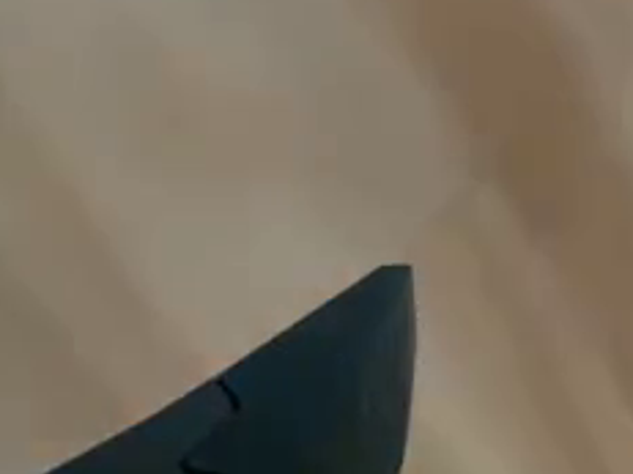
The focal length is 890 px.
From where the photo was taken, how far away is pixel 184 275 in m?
0.213

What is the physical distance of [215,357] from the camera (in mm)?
219

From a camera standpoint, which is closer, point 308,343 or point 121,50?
point 308,343

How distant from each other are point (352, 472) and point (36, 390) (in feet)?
0.492

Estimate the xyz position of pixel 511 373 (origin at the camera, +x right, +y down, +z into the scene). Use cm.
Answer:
(4.9, 3.5, 22.3)

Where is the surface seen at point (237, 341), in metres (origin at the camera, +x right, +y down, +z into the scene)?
(-0.017, 0.024, 0.218)

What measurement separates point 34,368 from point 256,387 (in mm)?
151

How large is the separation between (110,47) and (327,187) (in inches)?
2.15

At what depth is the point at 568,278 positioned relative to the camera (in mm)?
217

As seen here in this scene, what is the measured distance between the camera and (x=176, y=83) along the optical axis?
202 mm

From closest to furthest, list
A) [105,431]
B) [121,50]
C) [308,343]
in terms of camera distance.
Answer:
[308,343] < [121,50] < [105,431]

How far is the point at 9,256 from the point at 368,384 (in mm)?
143

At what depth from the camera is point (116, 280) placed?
0.213 metres

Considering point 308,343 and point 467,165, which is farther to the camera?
point 467,165

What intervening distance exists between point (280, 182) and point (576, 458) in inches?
4.16

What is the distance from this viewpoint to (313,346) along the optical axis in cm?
8.5

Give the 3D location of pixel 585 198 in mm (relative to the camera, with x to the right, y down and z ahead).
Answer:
(66, -9, 212)

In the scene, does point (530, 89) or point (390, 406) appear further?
point (530, 89)

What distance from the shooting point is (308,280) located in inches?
8.46

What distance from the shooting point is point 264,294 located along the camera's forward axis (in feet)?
0.706

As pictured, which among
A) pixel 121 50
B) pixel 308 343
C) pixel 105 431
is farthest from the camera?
pixel 105 431

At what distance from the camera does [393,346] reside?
94 millimetres
